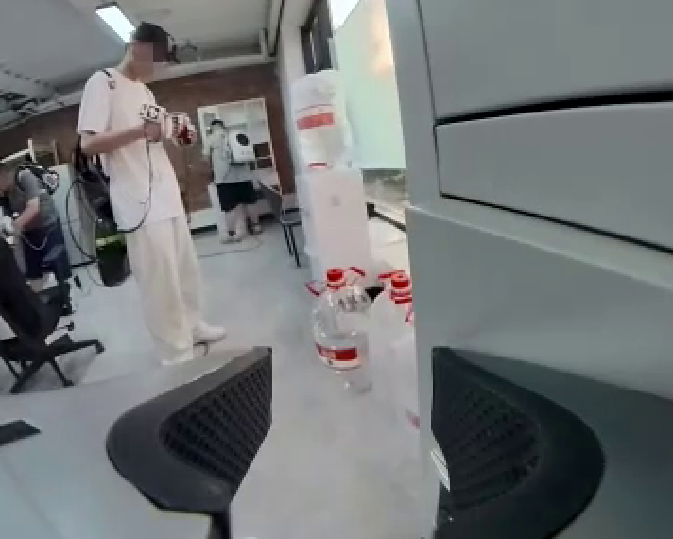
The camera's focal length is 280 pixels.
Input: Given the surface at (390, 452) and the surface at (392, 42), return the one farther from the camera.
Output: The surface at (390, 452).
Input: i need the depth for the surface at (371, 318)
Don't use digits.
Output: One hundred six centimetres.
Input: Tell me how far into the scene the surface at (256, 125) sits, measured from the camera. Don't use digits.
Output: Three hundred sixty centimetres.
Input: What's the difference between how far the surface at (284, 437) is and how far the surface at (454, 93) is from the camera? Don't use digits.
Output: Ninety-three centimetres.
